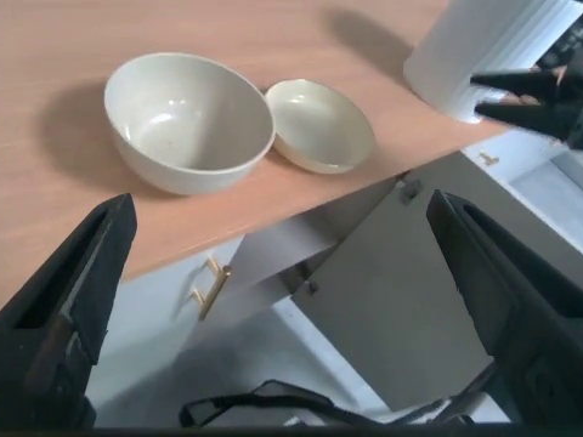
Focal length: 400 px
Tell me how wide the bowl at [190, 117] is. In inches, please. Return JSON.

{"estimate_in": 5.4}

